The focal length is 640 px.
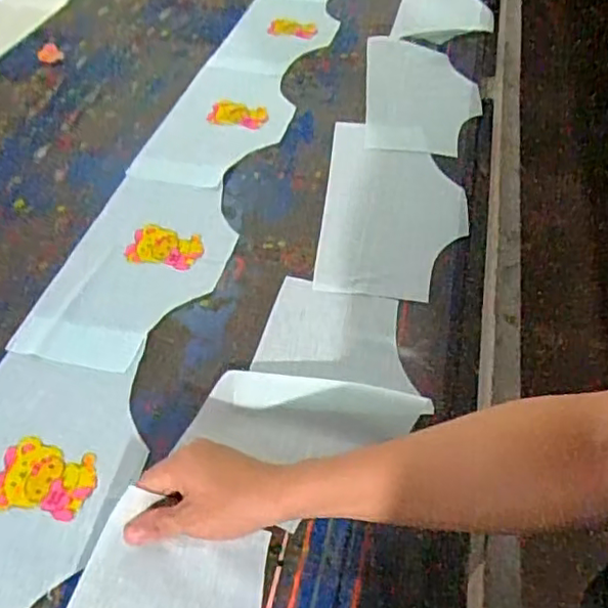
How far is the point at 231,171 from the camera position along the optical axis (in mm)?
822

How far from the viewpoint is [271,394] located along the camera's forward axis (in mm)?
598

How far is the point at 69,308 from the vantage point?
66.9cm

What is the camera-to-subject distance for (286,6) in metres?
1.171

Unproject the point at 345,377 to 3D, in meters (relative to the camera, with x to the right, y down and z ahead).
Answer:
(0.040, 0.071, 0.622)

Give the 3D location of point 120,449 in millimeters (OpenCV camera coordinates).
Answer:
(-162, 129, 569)

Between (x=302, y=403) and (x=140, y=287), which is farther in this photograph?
(x=140, y=287)

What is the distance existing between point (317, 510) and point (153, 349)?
10.27 inches

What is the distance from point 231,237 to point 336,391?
257 millimetres

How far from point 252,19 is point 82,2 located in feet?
0.911

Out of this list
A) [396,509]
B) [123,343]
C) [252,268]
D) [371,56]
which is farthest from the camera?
[371,56]

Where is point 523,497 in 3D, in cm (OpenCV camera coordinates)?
(14.6, 12.9, 42.8)

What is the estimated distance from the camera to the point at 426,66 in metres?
1.048

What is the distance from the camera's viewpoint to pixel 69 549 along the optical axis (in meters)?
0.507

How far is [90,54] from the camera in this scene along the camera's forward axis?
0.991 metres

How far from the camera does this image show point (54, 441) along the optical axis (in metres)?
0.574

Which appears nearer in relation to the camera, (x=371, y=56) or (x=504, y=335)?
(x=504, y=335)

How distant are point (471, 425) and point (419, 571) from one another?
13.0 centimetres

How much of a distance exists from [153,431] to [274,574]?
17.0 centimetres

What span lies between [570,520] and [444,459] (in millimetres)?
87

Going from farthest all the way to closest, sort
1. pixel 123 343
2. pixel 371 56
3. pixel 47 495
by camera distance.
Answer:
pixel 371 56 > pixel 123 343 > pixel 47 495

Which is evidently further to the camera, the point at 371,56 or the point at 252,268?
the point at 371,56

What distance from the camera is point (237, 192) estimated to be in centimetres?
80.2
